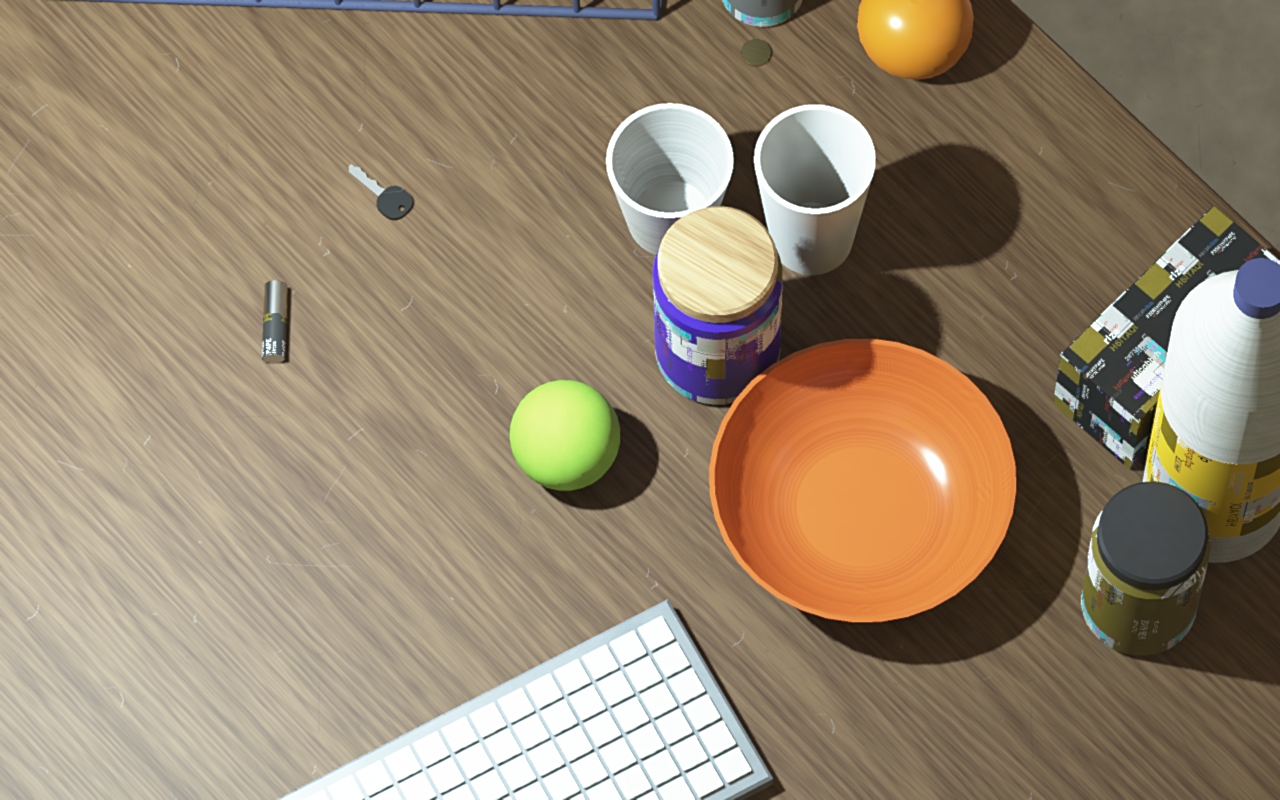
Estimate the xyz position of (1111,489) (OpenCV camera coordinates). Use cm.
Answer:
(28.7, 5.4, 324.5)

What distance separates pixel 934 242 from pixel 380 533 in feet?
1.282

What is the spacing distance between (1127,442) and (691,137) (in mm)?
328

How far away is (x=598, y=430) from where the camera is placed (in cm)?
320.1

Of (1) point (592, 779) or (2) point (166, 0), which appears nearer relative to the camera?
(1) point (592, 779)

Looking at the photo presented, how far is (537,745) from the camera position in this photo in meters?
3.170

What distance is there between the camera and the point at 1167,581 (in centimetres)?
309.5

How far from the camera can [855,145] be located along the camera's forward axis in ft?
10.619

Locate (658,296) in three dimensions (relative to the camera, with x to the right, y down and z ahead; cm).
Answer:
(1.1, -6.2, 317.4)

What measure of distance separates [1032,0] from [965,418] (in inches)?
45.66

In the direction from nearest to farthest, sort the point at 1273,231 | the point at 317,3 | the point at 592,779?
the point at 592,779 → the point at 317,3 → the point at 1273,231

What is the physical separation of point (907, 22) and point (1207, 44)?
3.476 ft

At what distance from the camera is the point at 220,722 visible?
3193 millimetres

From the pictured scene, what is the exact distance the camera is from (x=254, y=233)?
332.1cm

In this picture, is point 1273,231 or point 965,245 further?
point 1273,231

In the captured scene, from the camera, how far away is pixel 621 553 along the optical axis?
323.3 centimetres

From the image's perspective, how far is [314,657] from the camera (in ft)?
10.528
